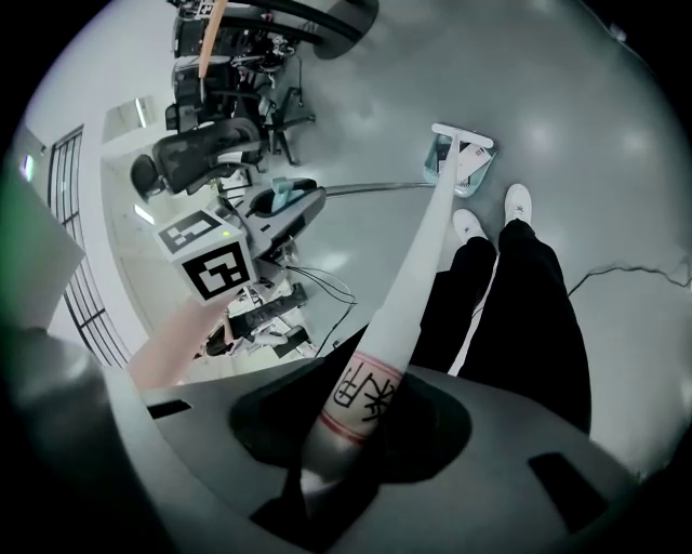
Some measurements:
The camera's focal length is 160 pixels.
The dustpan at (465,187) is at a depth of 53.9 cm.
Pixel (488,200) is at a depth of 49.7 cm.
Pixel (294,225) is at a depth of 18.1 cm.
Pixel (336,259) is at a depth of 141.9 cm.
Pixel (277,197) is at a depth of 17.9 cm.
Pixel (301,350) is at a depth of 399.7 cm.
